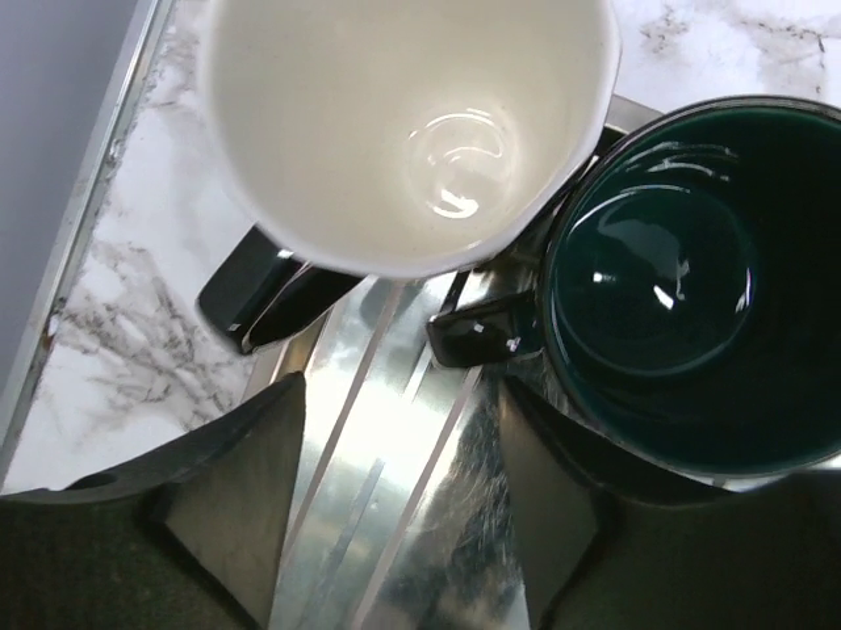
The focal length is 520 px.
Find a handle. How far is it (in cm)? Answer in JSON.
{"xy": [494, 331], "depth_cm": 14.8}
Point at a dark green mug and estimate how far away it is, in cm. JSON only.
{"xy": [681, 311], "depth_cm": 19.4}
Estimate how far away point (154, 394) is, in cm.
24.7
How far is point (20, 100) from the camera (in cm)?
23.3
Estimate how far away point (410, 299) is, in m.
0.218
